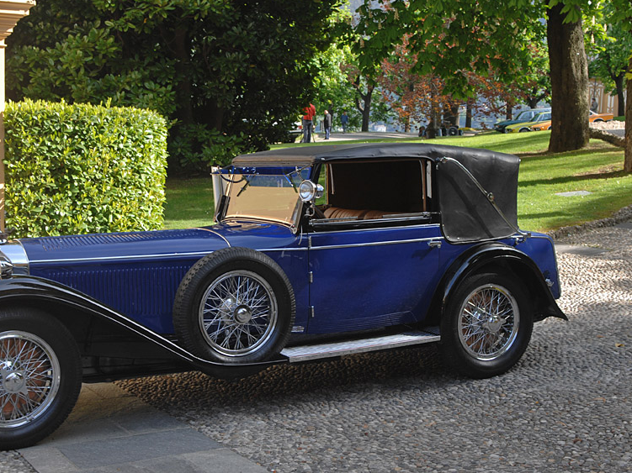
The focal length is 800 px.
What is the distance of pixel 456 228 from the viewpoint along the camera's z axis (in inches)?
234

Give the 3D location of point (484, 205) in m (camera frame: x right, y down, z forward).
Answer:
(1.27, -0.24, 6.11)

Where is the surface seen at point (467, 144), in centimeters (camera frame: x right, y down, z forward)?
(542, -333, 2887)

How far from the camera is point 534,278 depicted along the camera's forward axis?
6.19 metres

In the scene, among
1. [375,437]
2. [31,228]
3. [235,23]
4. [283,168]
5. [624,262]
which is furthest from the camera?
[235,23]

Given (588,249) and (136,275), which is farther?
(588,249)

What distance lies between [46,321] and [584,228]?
1022 cm

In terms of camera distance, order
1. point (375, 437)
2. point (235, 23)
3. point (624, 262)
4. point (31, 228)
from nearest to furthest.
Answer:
point (375, 437) < point (31, 228) < point (624, 262) < point (235, 23)

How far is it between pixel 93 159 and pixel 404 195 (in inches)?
142

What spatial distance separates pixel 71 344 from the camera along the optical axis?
455cm

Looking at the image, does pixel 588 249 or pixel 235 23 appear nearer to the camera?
pixel 588 249

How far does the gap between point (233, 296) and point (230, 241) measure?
1.41 ft

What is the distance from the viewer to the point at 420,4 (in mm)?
17056

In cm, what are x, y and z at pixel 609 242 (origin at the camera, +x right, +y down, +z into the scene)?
(430, 8, 1195)

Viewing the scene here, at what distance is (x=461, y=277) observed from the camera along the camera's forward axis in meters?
5.73

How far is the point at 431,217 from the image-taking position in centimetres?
588

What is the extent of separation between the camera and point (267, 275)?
16.4 ft

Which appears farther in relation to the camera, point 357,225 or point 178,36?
point 178,36

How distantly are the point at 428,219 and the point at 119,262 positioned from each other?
2.28 metres

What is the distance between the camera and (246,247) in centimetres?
515

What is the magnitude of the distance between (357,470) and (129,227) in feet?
16.4

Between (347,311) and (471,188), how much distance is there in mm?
1392

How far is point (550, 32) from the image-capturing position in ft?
68.4
